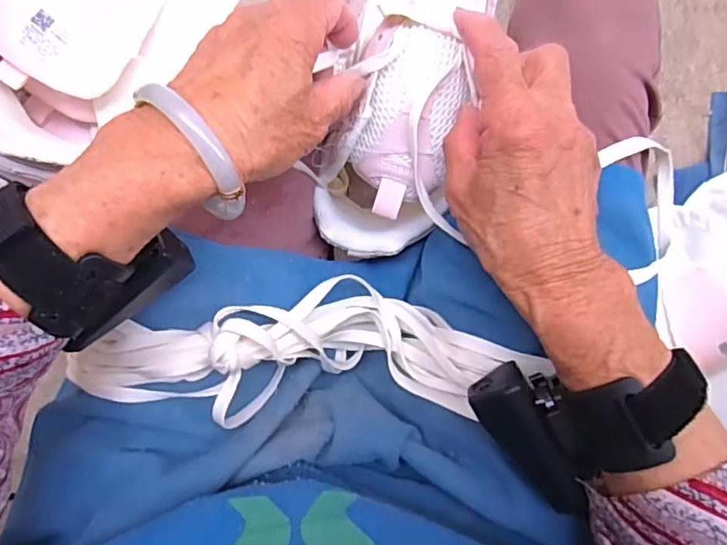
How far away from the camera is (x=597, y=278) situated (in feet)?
0.844

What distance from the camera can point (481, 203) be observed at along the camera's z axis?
0.867ft

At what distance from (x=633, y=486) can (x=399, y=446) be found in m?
0.118

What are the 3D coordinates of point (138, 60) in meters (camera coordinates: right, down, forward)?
(-0.135, -0.127, 0.314)

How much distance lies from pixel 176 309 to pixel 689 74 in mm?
631

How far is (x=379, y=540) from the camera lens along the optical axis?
249 millimetres

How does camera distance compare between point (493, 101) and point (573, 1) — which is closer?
point (493, 101)

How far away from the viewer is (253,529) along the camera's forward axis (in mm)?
254

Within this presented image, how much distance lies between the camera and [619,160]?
0.991 ft

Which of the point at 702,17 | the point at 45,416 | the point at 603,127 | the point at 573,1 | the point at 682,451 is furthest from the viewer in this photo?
the point at 702,17

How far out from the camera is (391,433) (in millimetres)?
326

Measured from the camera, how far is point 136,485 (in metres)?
0.288

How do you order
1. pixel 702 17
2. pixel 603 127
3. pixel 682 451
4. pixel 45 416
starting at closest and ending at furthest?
pixel 682 451 < pixel 603 127 < pixel 45 416 < pixel 702 17

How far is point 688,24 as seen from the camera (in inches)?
24.56

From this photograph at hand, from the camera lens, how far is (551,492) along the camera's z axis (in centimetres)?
28.5

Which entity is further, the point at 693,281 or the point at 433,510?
the point at 693,281

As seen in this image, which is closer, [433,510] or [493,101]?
[493,101]

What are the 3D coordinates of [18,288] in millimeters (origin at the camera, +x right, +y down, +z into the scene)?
(-122, 5, 193)

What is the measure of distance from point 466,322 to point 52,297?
22.0 centimetres

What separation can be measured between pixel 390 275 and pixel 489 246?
0.132 m

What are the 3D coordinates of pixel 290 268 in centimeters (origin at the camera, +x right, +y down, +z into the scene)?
(-4.4, -0.4, 33.0)

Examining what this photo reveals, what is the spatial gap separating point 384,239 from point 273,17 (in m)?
0.164

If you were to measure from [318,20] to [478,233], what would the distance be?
0.408ft
